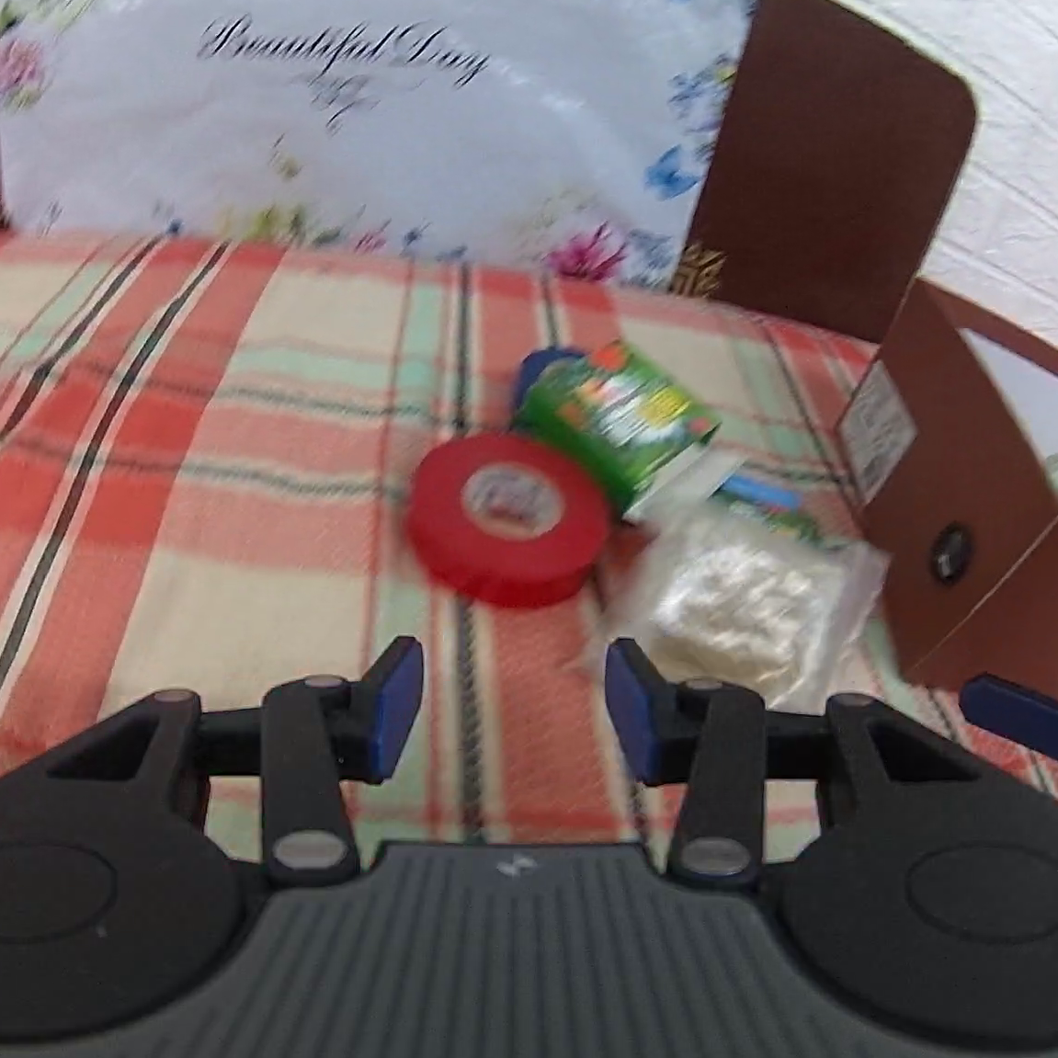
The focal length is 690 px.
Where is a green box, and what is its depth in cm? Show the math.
Location: (610, 409)
Edge pixels: (553, 365), (667, 464)
Apparent size = sqrt((667 - 553)^2 + (464 - 365)^2) = 151 px
Real size: about 5.9 cm
Distance from the camera = focal length * real size / apparent size = 690 * 5.9 / 151 = 27.0 cm
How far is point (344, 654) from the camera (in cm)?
19.6
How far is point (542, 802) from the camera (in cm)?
17.4
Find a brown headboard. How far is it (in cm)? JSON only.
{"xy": [845, 136], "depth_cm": 37.4}
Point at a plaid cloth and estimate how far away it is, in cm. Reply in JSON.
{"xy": [89, 476], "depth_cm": 21.7}
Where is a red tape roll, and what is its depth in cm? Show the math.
Location: (508, 521)
Edge pixels: (411, 487), (598, 553)
Apparent size = sqrt((598 - 411)^2 + (553 - 487)^2) = 198 px
Real size: about 6.7 cm
Distance from the camera = focal length * real size / apparent size = 690 * 6.7 / 198 = 23.3 cm
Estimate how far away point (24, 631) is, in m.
0.17
